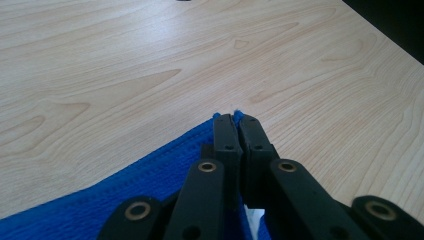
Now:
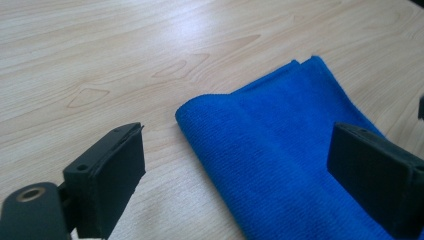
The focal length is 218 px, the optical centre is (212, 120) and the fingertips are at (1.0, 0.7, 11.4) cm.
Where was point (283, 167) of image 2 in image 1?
out of view
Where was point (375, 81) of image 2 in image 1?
[329, 139]
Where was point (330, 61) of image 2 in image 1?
[274, 110]
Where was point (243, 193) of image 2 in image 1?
out of view
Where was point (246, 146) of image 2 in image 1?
out of view
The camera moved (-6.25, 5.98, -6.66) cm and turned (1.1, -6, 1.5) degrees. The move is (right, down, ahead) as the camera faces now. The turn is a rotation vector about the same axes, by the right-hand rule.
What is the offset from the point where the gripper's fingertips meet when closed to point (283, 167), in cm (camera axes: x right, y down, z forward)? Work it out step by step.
Match in image 1: out of view, so can't triangulate
Depth by eye ≈ 13.8 cm
Right of the camera = (x - centre x) * depth / focal length = (283 - 212) * 13.8 / 218 = 4.5 cm
Down from the camera = (y - centre y) * depth / focal length = (167 - 120) * 13.8 / 218 = 3.0 cm
Offset = (right, down, depth) - fingertips = (4.5, 3.0, 13.8) - (1.0, 0.7, 11.4) = (3.5, 2.3, 2.4) cm
Between the fingers? no
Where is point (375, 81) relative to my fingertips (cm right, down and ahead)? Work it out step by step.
Match in image 1: (329, 139)
Lens distortion: small
With the camera's turn undone = (329, 139) rotated by (-1.1, 6, -1.5) degrees = (361, 141)
Shift in y = 141 - 81 = 60 px
Pixels from centre = 141 - 120 = 21 px
Depth = (focal length * move down - pixels from centre * move ahead) / shift = (218 * 5.98 - 21 * (-6.66)) / 60 = (1303.64 - (-139.86)) / 60 = 1443.5 / 60 = 24.1 cm
Right of the camera ≈ 18.3 cm
Down from the camera ≈ -4.3 cm
Offset = (right, down, depth) - fingertips = (18.3, -4.3, 24.1) - (1.0, 0.7, 11.4) = (17.3, -5.0, 12.7) cm
Between the fingers? no
